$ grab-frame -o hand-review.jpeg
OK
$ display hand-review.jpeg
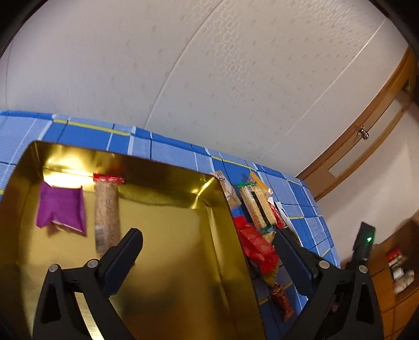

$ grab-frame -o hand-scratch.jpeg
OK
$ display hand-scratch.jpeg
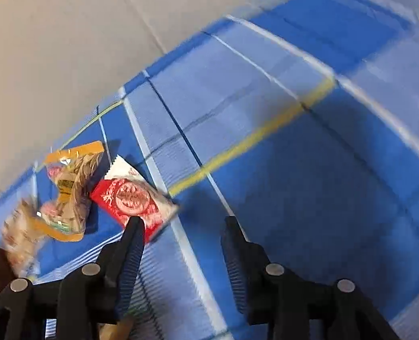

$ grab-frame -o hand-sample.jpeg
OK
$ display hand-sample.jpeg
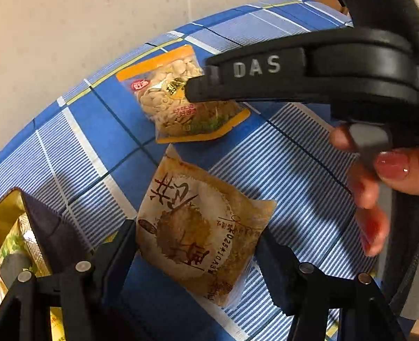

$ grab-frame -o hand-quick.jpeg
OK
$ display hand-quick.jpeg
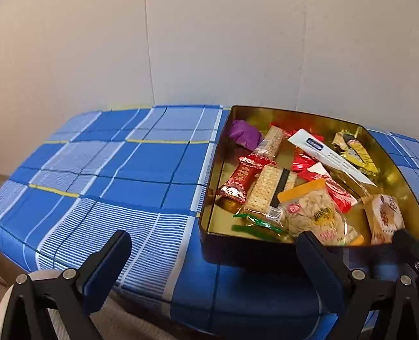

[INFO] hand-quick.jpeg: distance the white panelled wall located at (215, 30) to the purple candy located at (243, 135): 0.306 m
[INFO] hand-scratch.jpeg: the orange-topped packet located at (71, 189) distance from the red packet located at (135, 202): 0.069 m
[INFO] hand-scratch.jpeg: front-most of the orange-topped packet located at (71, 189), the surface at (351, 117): the surface at (351, 117)
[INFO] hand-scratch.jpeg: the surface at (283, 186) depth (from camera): 0.154 m
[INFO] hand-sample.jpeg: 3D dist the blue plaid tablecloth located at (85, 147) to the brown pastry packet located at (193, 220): 0.145 m
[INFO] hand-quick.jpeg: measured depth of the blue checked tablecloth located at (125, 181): 0.280 m
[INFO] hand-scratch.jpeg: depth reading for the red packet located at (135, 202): 0.172 m
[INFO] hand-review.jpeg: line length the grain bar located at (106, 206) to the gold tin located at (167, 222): 0.088 m
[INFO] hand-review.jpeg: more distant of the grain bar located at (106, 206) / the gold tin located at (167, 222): the gold tin
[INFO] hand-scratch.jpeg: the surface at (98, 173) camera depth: 0.218 m
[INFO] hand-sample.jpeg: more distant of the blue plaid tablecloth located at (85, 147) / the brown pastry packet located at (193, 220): the blue plaid tablecloth
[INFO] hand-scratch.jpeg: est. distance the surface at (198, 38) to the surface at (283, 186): 0.216 m
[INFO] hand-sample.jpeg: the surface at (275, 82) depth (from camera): 0.081 m
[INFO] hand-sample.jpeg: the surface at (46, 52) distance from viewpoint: 0.195 m
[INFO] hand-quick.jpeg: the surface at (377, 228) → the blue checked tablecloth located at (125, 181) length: 0.354 m
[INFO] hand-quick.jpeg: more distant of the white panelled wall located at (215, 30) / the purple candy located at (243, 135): the white panelled wall
